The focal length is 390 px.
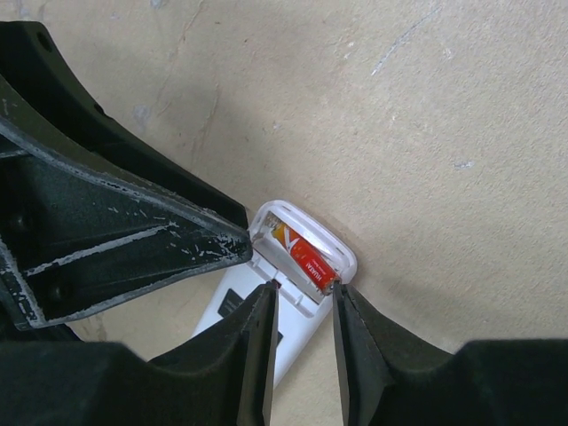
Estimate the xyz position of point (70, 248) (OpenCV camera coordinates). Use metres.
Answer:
(-0.078, 0.013, 0.145)

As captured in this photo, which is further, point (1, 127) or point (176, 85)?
point (176, 85)

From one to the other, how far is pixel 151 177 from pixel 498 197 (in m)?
0.14

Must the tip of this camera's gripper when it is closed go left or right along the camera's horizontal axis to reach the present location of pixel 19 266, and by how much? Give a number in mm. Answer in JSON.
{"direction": "left", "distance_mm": 97}

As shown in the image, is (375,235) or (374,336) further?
(375,235)

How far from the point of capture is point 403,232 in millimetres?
166

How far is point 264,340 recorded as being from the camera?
0.363 ft

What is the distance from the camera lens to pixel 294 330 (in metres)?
0.18

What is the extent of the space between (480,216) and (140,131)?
7.84 inches

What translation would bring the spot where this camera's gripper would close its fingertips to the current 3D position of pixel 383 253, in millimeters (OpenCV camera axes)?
(37, -10, 24)

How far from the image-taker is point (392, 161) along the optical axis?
0.17m

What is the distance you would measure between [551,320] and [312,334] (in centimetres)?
9.9

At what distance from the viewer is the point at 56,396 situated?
3.2 cm

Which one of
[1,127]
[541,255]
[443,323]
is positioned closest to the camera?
[1,127]

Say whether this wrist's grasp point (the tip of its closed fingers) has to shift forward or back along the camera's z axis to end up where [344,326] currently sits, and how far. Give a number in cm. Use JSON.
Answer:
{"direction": "back", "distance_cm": 3.4}

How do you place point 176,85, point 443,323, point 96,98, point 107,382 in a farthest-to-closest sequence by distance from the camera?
point 96,98 > point 176,85 > point 443,323 > point 107,382

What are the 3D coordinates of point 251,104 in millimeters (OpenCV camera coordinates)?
(-16, -56, 200)

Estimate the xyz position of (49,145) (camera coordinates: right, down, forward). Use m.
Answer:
(-0.072, -0.021, 0.123)

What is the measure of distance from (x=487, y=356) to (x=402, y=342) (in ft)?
0.18

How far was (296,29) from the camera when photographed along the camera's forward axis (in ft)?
0.60

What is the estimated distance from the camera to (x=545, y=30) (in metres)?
0.13

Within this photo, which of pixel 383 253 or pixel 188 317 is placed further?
pixel 188 317

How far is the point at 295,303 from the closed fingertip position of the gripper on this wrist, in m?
0.03

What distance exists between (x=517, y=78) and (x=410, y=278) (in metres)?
0.09

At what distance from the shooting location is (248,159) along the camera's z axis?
0.20 metres

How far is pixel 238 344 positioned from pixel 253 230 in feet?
0.36

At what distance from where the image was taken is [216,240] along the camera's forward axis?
157 mm
